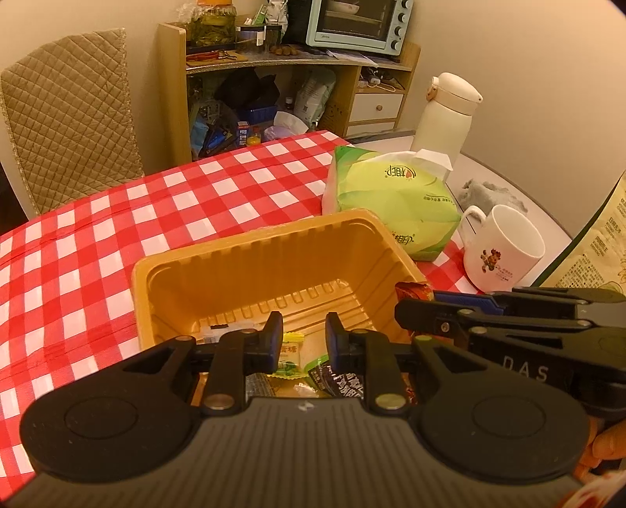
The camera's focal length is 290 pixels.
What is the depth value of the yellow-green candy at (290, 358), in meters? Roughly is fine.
0.22 m
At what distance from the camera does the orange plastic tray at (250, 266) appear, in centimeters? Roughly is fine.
23 cm
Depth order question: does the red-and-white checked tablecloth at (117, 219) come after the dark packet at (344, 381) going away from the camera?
yep
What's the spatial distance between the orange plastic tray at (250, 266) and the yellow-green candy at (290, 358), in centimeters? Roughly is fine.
8 cm
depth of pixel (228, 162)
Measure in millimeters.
401 mm
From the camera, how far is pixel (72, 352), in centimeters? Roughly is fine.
19 cm
